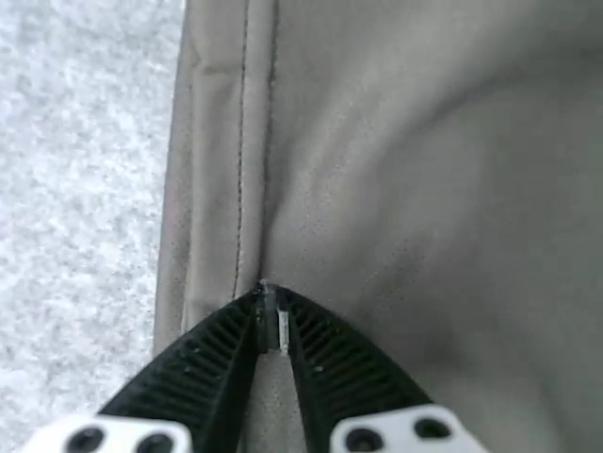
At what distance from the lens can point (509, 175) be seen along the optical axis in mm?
110

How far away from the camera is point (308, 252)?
0.371 ft

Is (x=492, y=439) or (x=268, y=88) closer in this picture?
(x=268, y=88)

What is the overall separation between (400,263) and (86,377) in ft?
0.321

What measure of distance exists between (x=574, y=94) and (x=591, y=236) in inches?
1.45

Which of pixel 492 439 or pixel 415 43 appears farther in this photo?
pixel 492 439

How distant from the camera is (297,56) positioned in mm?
103

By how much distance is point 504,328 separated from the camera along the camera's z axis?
0.120m

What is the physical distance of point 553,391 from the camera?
0.124 meters

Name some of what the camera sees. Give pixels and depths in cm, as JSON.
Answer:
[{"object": "olive shirt", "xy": [405, 170], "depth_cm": 10.9}]

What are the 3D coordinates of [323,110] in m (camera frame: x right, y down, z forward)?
(0.008, -0.028, 0.106)

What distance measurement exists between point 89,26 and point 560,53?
0.372ft

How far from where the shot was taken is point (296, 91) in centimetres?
10.5

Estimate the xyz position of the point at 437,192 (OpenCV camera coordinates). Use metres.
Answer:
(0.038, -0.008, 0.111)

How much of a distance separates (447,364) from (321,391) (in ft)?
0.173

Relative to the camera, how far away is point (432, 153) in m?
0.108

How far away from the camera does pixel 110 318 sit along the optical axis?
12.4 centimetres
